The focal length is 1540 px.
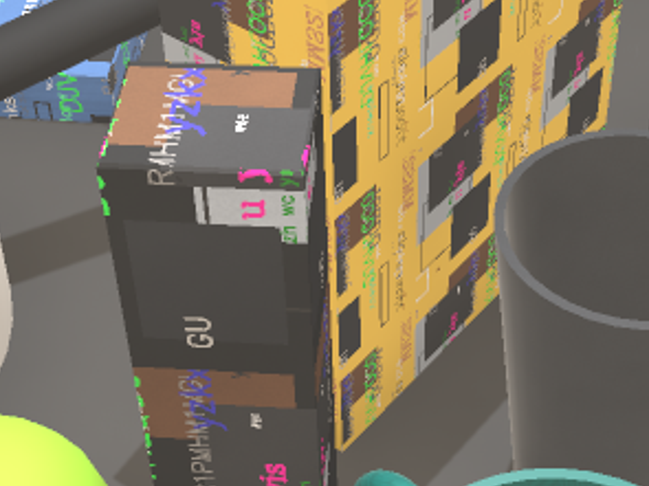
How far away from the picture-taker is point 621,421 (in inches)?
16.49

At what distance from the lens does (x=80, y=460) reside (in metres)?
0.428

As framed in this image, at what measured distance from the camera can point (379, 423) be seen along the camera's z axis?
50.5 centimetres

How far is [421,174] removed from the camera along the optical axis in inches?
17.87
